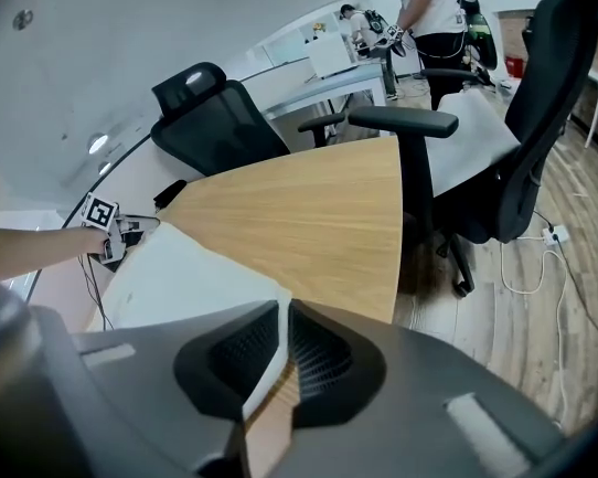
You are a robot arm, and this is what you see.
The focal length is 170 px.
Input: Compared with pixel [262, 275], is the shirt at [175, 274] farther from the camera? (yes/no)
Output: Yes.
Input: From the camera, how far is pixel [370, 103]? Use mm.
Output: About 2102 millimeters.
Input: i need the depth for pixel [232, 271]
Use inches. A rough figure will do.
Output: About 6 inches.
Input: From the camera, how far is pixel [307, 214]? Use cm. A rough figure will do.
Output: About 16 centimeters.
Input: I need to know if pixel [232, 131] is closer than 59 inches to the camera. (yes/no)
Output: Yes.
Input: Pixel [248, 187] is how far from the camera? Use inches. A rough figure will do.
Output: About 10 inches.
